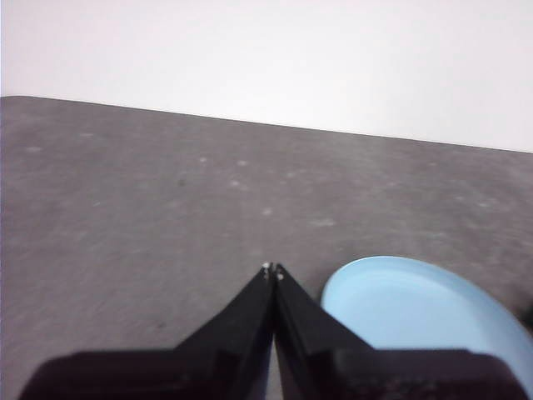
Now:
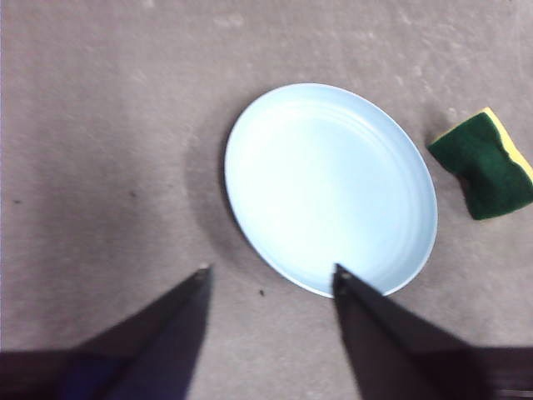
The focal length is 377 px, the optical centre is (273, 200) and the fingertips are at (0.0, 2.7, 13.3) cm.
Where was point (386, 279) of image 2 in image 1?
out of view
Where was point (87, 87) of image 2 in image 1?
[219, 258]
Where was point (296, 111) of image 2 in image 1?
[380, 277]
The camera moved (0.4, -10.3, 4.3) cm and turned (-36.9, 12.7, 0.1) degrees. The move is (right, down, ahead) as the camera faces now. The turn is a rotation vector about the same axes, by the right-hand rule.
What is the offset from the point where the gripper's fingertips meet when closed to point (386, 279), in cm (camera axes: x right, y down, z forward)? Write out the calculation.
Same point in image 1: out of view, so can't triangulate
Depth ~ 30.9 cm
Right of the camera = (x - centre x) * depth / focal length = (386 - 273) * 30.9 / 377 = 9.3 cm
Down from the camera = (y - centre y) * depth / focal length = (279 - 200) * 30.9 / 377 = 6.5 cm
From the fingertips = (right, down, depth) - fingertips = (9.3, 6.5, 30.9) - (0.0, 2.7, 13.3) = (9.3, 3.8, 17.6) cm
Would closing now pinch that exact spot? no
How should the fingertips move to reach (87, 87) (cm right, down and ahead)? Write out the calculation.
Same point in image 1: (219, 258)
Lens distortion: small
Corrected for the turn = (219, 258) rotated by (36.9, -12.7, -0.1) degrees = (113, -8)
Parallax in y = -8 - 87 = -95 px
Pixels from centre = -8 - 200 = -208 px
Depth = (focal length * move down - pixels from centre * move ahead) / parallax = (377 * (-10.3) - (-208) * 4.3) / (-95) = (-3883.1 - (-894.4)) / (-95) = -2988.7 / (-95) = 31.5 cm
Right of the camera = (x - centre x) * depth / focal length = (87 - 273) * 31.5 / 377 = -15.5 cm
Down from the camera = (y - centre y) * depth / focal length = (87 - 200) * 31.5 / 377 = -9.4 cm
From the fingertips = (right, down, depth) - fingertips = (-15.5, -9.4, 31.5) - (0.0, 2.7, 13.3) = (-15.5, -12.1, 18.2) cm
Would closing now pinch that exact spot? no
